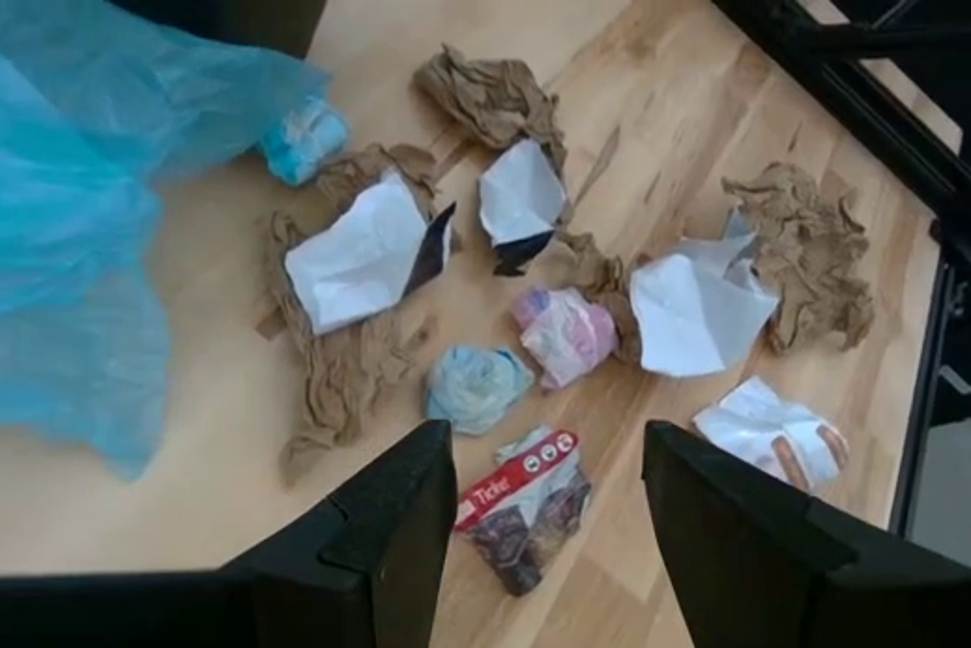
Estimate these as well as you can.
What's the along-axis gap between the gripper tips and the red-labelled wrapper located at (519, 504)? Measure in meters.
Approx. 0.146 m.

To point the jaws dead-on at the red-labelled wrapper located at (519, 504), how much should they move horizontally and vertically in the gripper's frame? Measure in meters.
Shift 0.000 m to the left and 0.114 m down.

